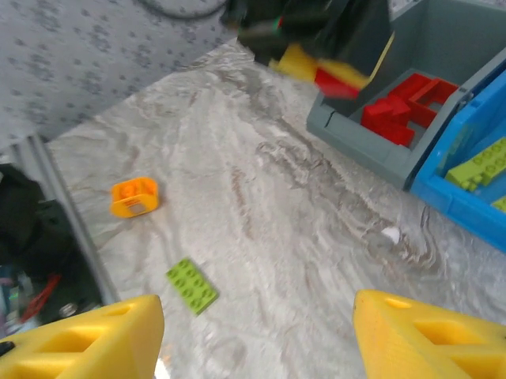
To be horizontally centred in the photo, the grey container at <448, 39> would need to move left.
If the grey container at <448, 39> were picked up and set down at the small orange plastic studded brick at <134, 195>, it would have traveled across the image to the left.
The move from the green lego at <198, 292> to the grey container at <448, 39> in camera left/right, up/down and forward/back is 34.2 cm to the right, 33.0 cm up and 9.7 cm forward.
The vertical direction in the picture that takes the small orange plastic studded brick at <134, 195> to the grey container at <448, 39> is up.
